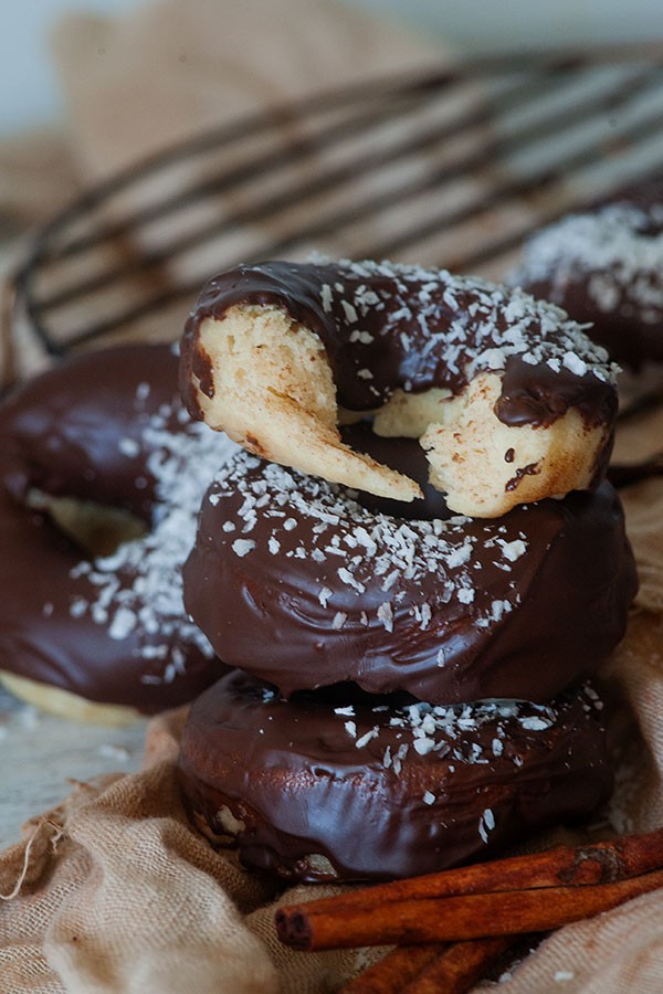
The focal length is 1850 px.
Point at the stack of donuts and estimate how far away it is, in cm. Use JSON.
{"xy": [397, 567], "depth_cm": 32.5}
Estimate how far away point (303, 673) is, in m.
0.330
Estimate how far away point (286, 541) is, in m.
0.331
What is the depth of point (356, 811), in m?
0.328
